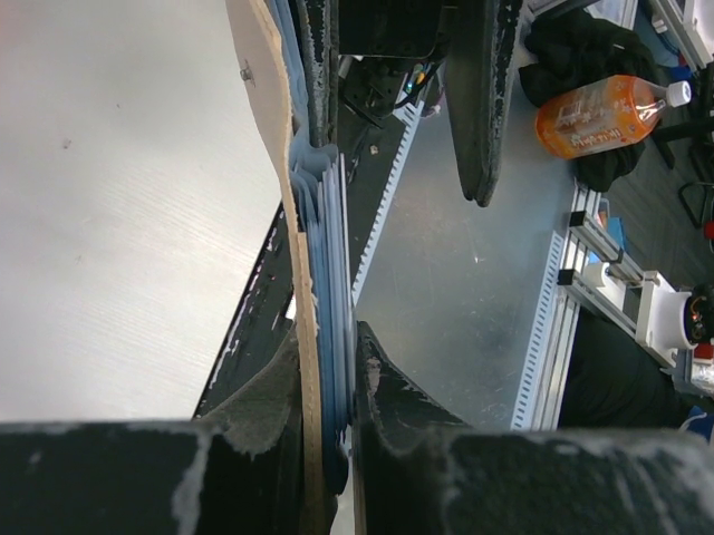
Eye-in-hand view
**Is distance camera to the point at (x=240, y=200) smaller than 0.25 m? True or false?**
False.

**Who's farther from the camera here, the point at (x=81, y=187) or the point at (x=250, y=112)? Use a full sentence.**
Between the point at (x=250, y=112) and the point at (x=81, y=187), the one that lies farther from the camera is the point at (x=250, y=112).

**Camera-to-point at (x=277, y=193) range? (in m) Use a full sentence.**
The picture puts the point at (x=277, y=193) at a depth of 0.495 m.

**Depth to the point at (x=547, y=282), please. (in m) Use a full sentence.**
The camera is separated from the point at (x=547, y=282) by 0.796 m.

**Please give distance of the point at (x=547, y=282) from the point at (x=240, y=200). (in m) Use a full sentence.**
The distance of the point at (x=547, y=282) from the point at (x=240, y=200) is about 0.542 m.

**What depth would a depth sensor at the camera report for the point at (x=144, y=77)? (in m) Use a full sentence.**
From the lens, the point at (x=144, y=77) is about 0.417 m away.

